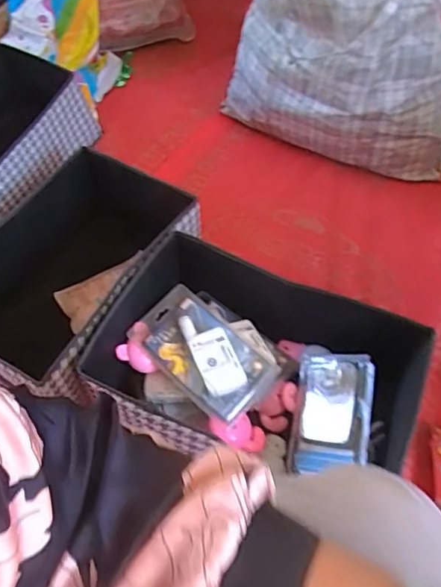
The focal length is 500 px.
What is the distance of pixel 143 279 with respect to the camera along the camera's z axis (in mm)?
792

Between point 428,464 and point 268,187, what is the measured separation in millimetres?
603

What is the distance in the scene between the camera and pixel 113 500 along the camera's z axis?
25.8 cm

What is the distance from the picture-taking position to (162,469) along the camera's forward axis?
267 mm

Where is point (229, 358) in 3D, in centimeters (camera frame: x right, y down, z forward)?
(1.1, 9.2, 74.7)

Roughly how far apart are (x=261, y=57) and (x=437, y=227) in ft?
1.691

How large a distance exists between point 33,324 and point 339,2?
2.627 feet

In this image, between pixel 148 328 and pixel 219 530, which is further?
pixel 148 328

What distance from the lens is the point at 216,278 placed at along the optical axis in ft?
2.724

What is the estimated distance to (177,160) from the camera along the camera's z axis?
1218 millimetres

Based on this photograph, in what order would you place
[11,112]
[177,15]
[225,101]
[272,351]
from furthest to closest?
[177,15] → [225,101] → [11,112] → [272,351]

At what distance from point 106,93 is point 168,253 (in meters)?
0.716

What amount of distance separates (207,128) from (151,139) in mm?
149

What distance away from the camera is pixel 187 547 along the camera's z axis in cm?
24.8

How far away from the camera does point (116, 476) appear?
0.265 m

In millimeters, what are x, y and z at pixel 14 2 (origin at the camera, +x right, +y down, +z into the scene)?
(-559, -793, 1232)

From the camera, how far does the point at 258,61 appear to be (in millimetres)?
1069

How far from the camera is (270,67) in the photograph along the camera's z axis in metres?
1.042

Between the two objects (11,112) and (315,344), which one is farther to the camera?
(11,112)

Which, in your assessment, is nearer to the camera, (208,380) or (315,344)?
(208,380)

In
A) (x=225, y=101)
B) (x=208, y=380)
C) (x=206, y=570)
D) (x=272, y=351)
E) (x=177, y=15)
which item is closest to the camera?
(x=206, y=570)

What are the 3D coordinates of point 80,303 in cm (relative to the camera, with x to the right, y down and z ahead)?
(-26.4, 1.9, 92.3)

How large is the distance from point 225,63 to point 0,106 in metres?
0.627
